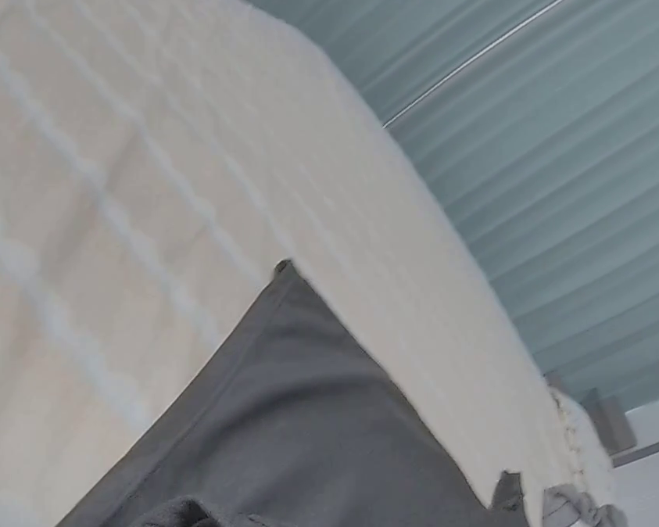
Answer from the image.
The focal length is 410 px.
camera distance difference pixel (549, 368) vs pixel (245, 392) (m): 1.6
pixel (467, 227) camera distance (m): 1.7
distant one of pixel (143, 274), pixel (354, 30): pixel (354, 30)
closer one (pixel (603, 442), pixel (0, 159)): pixel (0, 159)
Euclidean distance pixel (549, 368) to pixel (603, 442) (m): 0.4
